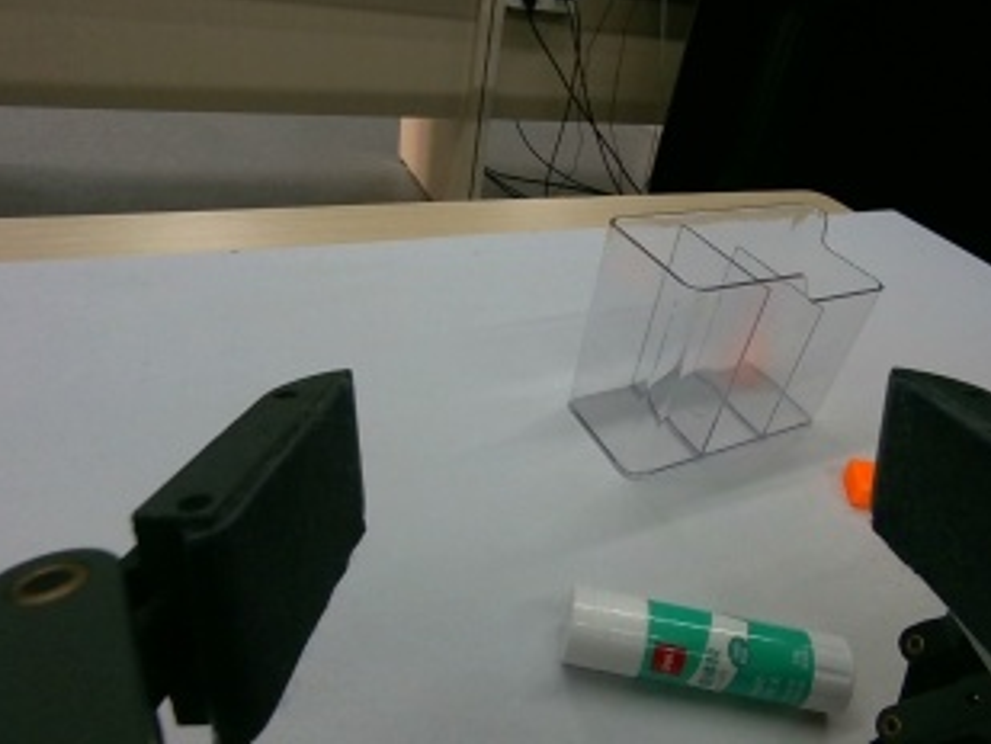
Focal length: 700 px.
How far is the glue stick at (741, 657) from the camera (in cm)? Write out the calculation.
True size ≈ 9.4 cm
Edge pixels: (570, 624), (850, 679)
Size in pixels = √((850 - 570)² + (679 - 624)²) = 285 px
Distance from the camera = focal length · true size / size in pixels = 700 · 9.4 / 285 = 23.1 cm
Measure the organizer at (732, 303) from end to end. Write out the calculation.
True size ≈ 13.2 cm
Edge pixels: (581, 350), (856, 331)
Size in pixels = √((856 - 581)² + (350 - 331)²) = 276 px
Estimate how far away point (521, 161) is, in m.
2.21
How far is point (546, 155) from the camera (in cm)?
216.8
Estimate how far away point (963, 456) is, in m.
0.08
